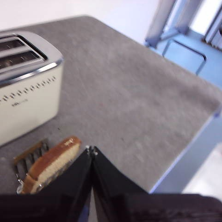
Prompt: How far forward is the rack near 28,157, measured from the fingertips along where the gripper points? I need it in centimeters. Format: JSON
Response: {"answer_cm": 29.2}

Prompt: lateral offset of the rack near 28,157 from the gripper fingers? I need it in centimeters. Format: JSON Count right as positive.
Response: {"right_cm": -14.0}

